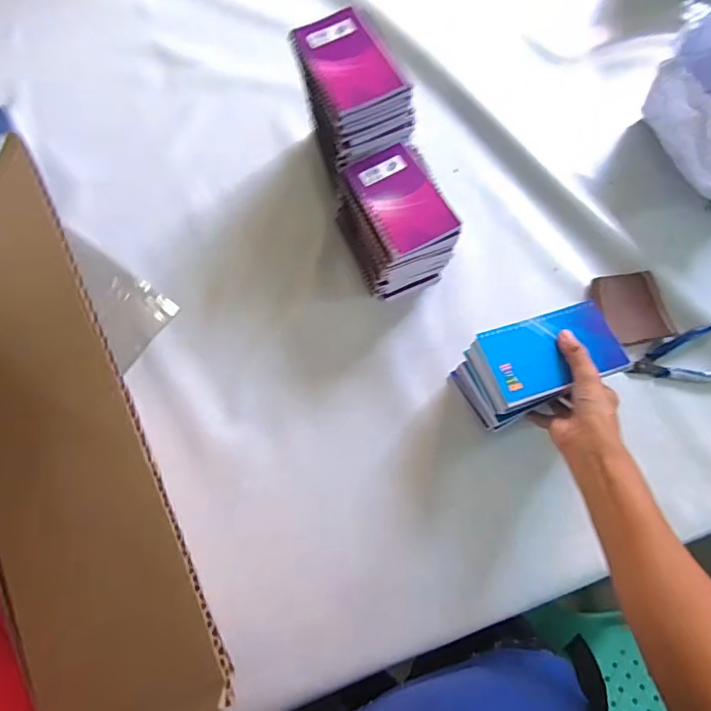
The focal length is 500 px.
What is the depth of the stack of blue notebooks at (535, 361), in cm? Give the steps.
Opposite edges: (462, 394), (608, 325)
Real size ~ 17.8 cm
Size in the image = sqrt((608 - 462)**2 + (394 - 325)**2) = 161 px
Depth = focal length * real size / size in the image = 500 * 17.8 / 161 = 55.3 cm
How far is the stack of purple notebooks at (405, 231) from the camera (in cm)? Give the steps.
Opposite edges: (366, 158), (427, 284)
Real size ~ 17.1 cm
Size in the image = sqrt((427 - 366)**2 + (284 - 158)**2) = 140 px
Depth = focal length * real size / size in the image = 500 * 17.1 / 140 = 61.1 cm
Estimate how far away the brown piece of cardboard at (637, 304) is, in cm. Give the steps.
Opposite edges: (613, 275), (642, 344)
Real size ~ 9.2 cm
Size in the image = sqrt((642 - 613)**2 + (344 - 275)**2) = 75 px
Depth = focal length * real size / size in the image = 500 * 9.2 / 75 = 61.3 cm
